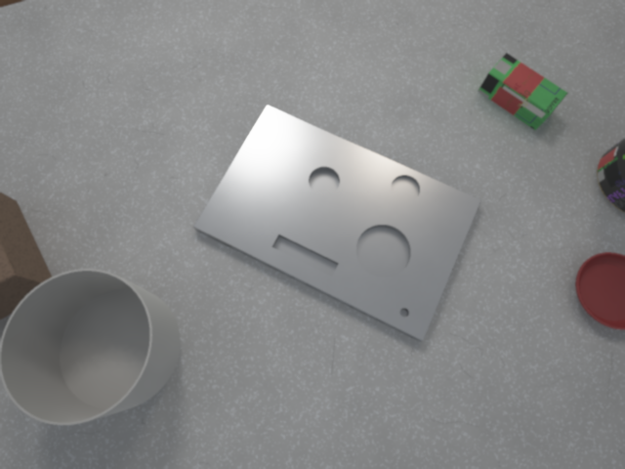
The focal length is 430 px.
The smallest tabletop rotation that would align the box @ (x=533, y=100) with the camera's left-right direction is 41°.
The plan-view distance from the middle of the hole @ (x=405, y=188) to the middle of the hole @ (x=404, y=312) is 3.8 in.
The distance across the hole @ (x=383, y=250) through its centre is 1.6 in.
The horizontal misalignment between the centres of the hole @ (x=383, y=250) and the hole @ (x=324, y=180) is 2.9 in.
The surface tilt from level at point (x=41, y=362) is 88°.
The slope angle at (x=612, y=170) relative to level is 90°.
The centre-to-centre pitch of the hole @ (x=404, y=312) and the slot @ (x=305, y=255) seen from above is 3.3 in.
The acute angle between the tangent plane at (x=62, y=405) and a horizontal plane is 88°.
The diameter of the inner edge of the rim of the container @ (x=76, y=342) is 3.5 in.
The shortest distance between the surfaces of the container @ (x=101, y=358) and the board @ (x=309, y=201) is 2.3 in.
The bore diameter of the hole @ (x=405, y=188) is 0.9 in.
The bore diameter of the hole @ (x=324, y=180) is 1.0 in.
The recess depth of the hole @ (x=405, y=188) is 0.2 in.
